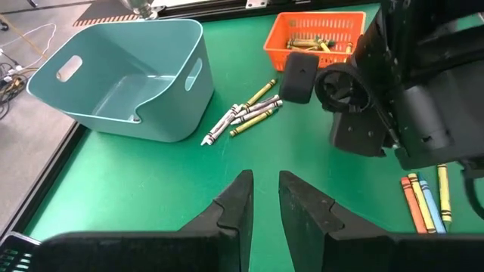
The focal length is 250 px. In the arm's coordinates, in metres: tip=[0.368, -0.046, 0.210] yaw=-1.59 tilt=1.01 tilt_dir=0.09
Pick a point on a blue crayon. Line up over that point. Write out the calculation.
Blue crayon: pixel (424, 185)
Going straight down, the gripper lands at: (288, 267)
Error right in the picture ≈ 0.170 m
Error up in the picture ≈ 0.078 m
Picture right, in the arm's axes = (cos(yaw), sin(yaw)) = (cos(-1.59), sin(-1.59)) = (-0.019, -1.000)
Picture up, in the arm's axes = (-sin(yaw), cos(yaw)) = (1.000, -0.019)
Move = error right × picture right + error up × picture up = 0.170 × (-0.019, -1.000) + 0.078 × (1.000, -0.019) = (0.075, -0.171) m
Goal = tip + move = (0.368, -0.046) + (0.075, -0.171) = (0.443, -0.217) m
Length of the move = √(0.075² + (-0.171)²) = 0.187 m
Lined up to begin with (within 0.02 m)? 0.187 ≥ 0.02, so no
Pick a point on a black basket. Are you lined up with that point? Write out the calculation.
Black basket: pixel (17, 245)
Going straight down, the gripper lands at: (288, 267)
Error right in the picture ≈ -0.342 m
Error up in the picture ≈ 0.030 m
Picture right, in the arm's axes = (cos(yaw), sin(yaw)) = (cos(-1.59), sin(-1.59)) = (-0.019, -1.000)
Picture up, in the arm's axes = (-sin(yaw), cos(yaw)) = (1.000, -0.019)
Move = error right × picture right + error up × picture up = -0.342 × (-0.019, -1.000) + 0.030 × (1.000, -0.019) = (0.036, 0.341) m
Goal = tip + move = (0.368, -0.046) + (0.036, 0.341) = (0.404, 0.295) m
Length of the move = √(0.036² + 0.341²) = 0.343 m
Lined up (within 0.02 m)? 0.343 ≥ 0.02, so no
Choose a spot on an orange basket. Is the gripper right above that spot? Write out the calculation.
Orange basket: pixel (338, 26)
Going straight down, the gripper lands at: (288, 267)
Error right in the picture ≈ 0.136 m
Error up in the picture ≈ 0.381 m
Picture right, in the arm's axes = (cos(yaw), sin(yaw)) = (cos(-1.59), sin(-1.59)) = (-0.019, -1.000)
Picture up, in the arm's axes = (-sin(yaw), cos(yaw)) = (1.000, -0.019)
Move = error right × picture right + error up × picture up = 0.136 × (-0.019, -1.000) + 0.381 × (1.000, -0.019) = (0.378, -0.143) m
Goal = tip + move = (0.368, -0.046) + (0.378, -0.143) = (0.746, -0.189) m
Length of the move = √(0.378² + (-0.143)²) = 0.404 m
Lined up (within 0.02 m)? 0.404 ≥ 0.02, so no
